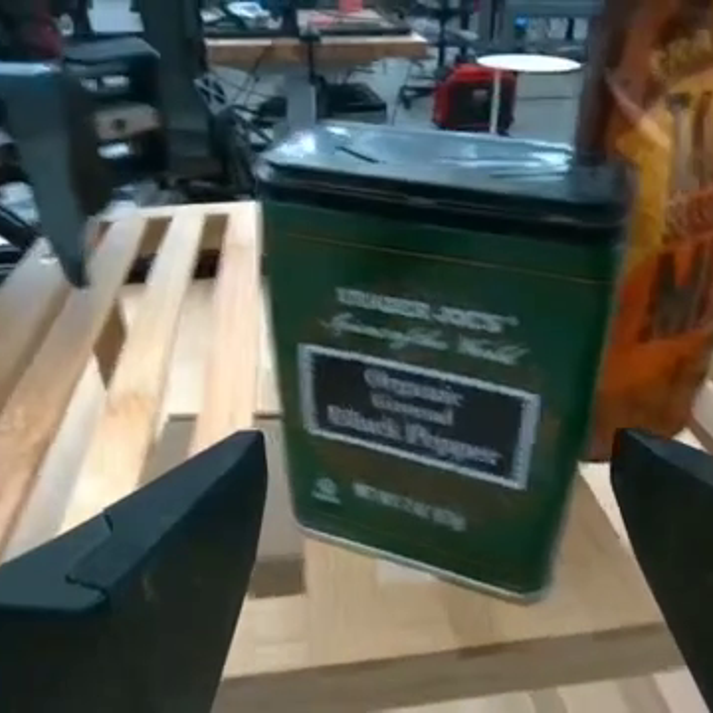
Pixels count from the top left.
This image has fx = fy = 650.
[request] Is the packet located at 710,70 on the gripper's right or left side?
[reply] Should be right.
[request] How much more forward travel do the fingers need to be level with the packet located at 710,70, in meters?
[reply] 0.035 meters ahead.
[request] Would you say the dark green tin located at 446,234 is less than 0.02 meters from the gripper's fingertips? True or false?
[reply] false
